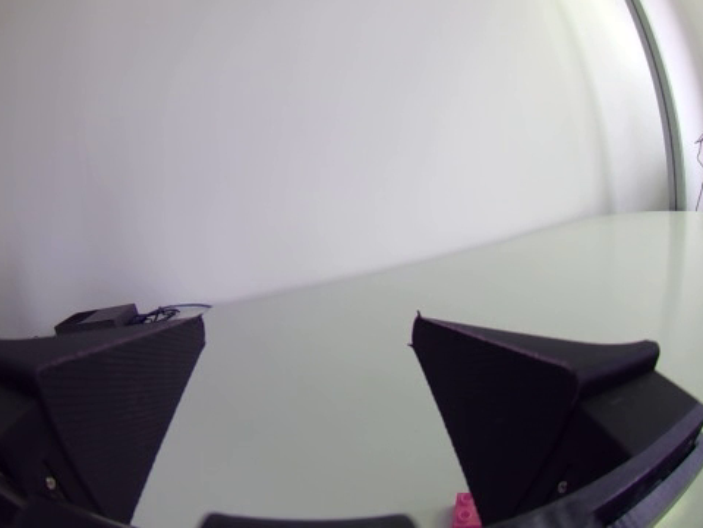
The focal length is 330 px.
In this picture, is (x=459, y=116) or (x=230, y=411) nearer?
(x=230, y=411)

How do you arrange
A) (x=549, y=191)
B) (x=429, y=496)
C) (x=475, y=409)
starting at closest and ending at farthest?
(x=475, y=409) < (x=429, y=496) < (x=549, y=191)

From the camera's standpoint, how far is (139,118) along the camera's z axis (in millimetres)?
640

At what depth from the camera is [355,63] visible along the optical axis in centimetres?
68.0

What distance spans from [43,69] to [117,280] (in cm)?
71.2

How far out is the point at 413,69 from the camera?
699 mm

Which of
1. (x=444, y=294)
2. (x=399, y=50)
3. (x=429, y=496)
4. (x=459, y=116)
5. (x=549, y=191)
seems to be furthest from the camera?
(x=549, y=191)

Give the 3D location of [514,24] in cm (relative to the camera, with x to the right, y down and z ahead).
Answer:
(50.4, -66.1, 68.9)

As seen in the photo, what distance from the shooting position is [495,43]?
0.700 metres

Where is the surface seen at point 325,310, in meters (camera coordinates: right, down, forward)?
(-0.049, 0.090, 0.647)

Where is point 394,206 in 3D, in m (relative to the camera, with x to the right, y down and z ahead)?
(0.104, -0.135, 0.779)

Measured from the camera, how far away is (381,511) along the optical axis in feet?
0.698

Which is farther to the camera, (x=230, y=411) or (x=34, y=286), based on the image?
(x=34, y=286)

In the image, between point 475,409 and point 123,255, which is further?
point 123,255

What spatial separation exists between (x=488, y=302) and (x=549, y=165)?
0.550 m

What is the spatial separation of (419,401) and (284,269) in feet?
1.717

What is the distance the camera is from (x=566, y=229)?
0.792 meters

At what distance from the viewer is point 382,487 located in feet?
0.780

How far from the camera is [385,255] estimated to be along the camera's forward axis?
80.8 cm

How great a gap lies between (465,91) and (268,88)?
486mm

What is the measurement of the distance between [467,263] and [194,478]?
2.215ft

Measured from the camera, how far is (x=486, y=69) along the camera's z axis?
0.717 metres

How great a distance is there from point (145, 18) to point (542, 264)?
44.08 inches
